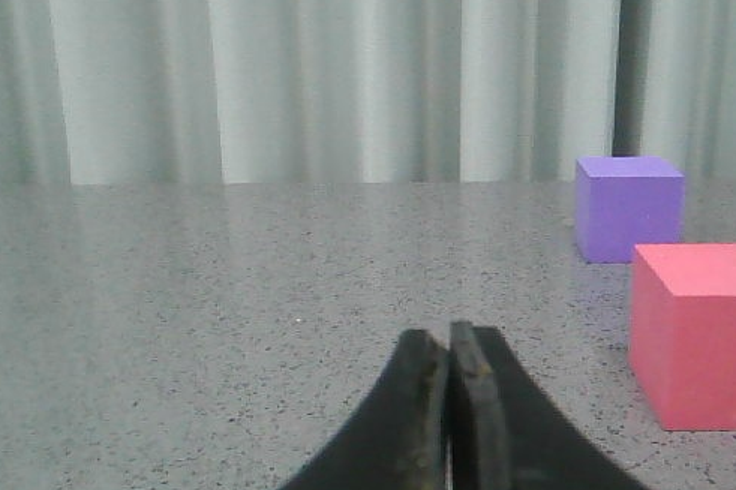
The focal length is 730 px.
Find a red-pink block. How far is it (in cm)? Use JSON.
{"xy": [726, 318], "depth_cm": 29.1}
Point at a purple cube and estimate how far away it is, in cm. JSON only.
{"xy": [630, 198], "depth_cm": 48.2}
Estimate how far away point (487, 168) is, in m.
0.722
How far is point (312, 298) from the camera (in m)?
0.442
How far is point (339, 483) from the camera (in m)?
0.073
